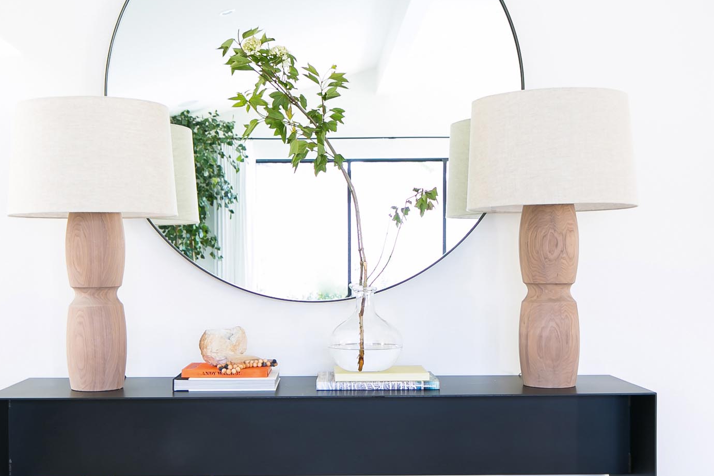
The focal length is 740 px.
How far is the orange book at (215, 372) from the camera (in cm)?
208.0
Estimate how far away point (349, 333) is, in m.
2.16
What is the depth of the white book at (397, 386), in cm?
205.5
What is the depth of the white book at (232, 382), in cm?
204.3
